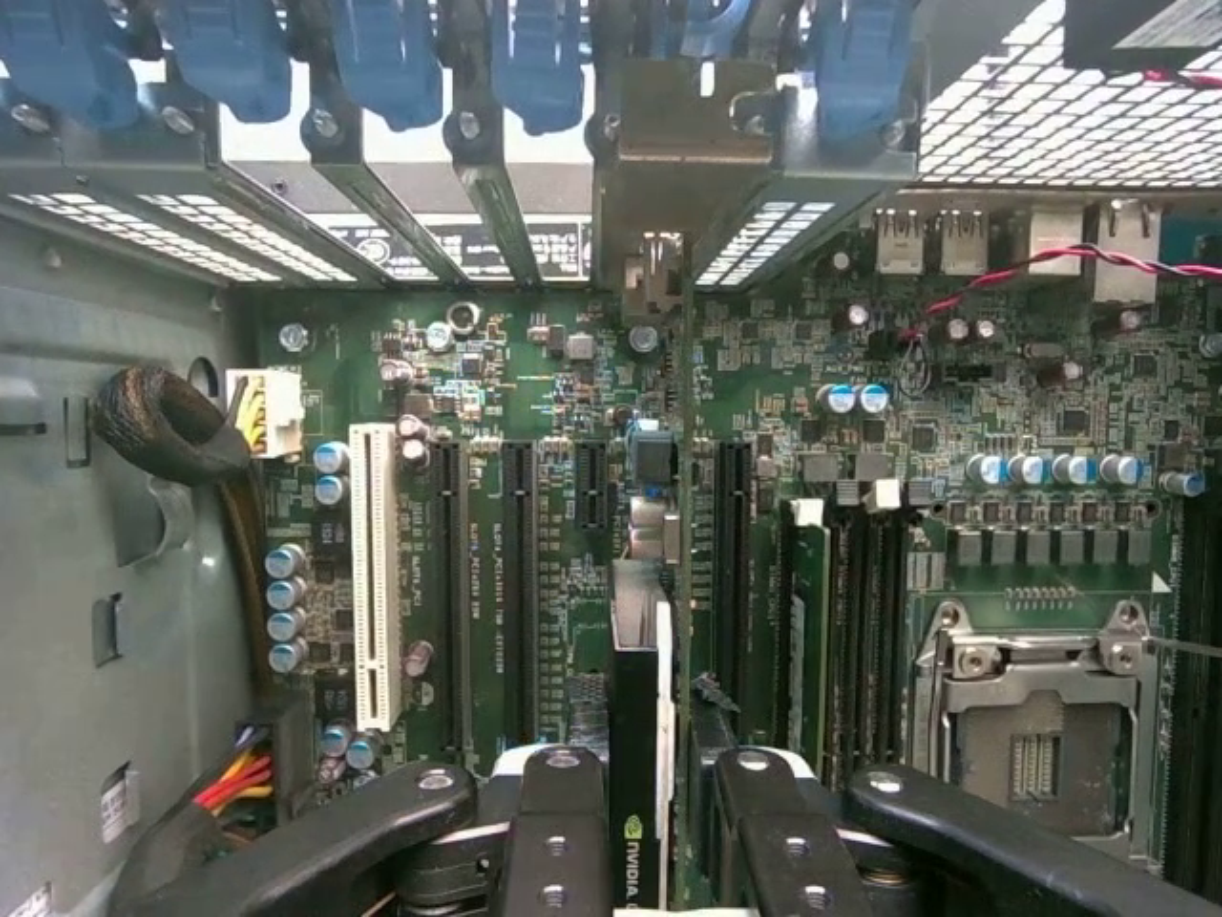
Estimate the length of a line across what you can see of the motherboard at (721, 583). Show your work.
Real size ≈ 27.2 cm
Endpoints: (270, 611), (1180, 556)
Size in pixels = √((1180 - 270)² + (611 - 556)²) = 912 px
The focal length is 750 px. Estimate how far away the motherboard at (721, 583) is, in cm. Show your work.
Depth = focal length × real size / size in pixels = 750 × 27.2 / 912 = 22.4 cm
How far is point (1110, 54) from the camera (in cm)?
8.8
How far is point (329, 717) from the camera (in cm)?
21.9
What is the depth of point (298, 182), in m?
0.120
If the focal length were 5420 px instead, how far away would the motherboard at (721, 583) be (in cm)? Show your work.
Depth = focal length × real size / size in pixels = 5420 × 27.2 / 912 = 161.6 cm
